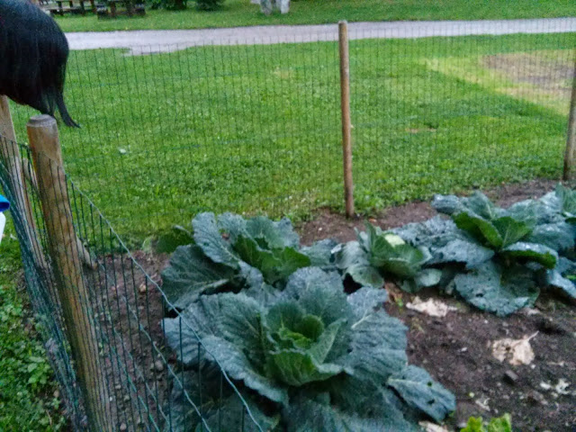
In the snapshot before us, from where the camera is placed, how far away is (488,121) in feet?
24.1

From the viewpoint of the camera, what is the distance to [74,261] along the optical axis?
233cm

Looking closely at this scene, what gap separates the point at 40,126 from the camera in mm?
2164

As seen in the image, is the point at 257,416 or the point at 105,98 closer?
the point at 257,416

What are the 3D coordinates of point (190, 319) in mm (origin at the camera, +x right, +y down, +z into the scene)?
(-482, 508, 3084)

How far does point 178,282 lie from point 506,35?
7942 millimetres

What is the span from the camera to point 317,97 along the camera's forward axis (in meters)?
7.87

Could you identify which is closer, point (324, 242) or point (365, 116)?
point (324, 242)

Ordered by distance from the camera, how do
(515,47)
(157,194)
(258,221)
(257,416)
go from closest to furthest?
1. (257,416)
2. (258,221)
3. (157,194)
4. (515,47)

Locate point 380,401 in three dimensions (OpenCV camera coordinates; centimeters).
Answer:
(43, 86, 289)

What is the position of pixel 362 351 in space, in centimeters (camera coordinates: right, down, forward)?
(35, 63, 291)

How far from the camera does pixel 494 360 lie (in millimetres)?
3432

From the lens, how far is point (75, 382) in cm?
294

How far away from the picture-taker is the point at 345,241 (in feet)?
15.8

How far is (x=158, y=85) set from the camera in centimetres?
862

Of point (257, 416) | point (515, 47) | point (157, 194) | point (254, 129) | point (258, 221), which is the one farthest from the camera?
point (515, 47)

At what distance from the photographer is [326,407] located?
2.73 metres

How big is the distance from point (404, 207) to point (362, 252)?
142 cm

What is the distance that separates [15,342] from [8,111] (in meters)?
1.43

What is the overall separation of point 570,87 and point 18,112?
6.98m

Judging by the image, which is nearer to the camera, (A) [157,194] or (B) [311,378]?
(B) [311,378]

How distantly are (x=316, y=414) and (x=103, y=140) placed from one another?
15.7 ft

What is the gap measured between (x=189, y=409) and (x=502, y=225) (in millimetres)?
2377
